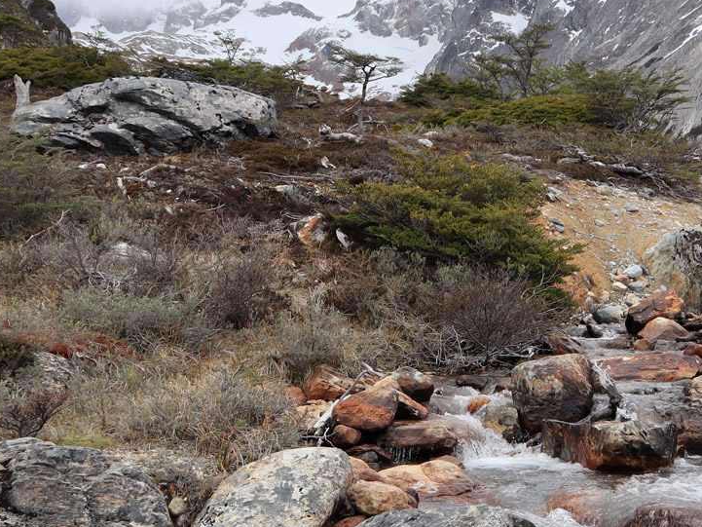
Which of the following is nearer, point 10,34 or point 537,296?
point 537,296

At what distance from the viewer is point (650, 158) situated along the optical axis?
65.3ft

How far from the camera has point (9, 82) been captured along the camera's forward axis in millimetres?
25878

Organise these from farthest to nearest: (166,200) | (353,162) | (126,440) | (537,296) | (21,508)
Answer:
(353,162), (166,200), (537,296), (126,440), (21,508)

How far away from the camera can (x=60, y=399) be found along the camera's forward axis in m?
7.03

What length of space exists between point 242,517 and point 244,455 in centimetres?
112

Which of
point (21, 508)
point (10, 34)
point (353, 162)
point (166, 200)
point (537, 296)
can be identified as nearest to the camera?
point (21, 508)

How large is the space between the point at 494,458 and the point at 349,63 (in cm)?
2385

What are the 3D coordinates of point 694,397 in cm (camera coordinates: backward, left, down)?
(-765, -357, 139)

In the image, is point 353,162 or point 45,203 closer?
point 45,203

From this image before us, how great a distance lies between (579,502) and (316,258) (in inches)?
264

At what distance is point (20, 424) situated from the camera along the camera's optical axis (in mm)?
6783

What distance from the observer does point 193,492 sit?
5.96 m

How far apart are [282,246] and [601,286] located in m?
5.84

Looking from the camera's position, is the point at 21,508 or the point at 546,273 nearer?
the point at 21,508

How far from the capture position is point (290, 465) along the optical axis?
5772 millimetres

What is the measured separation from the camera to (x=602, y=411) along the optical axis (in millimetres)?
7858

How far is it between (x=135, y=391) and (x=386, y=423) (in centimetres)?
227

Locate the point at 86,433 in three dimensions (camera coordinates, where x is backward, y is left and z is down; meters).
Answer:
(-6.57, 2.01, 1.33)

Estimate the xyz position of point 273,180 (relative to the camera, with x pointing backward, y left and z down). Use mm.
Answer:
(-15243, 1339, -1585)

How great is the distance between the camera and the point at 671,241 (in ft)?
45.8

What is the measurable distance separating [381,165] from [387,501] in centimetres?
1179

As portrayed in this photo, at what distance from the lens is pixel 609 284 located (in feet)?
46.1
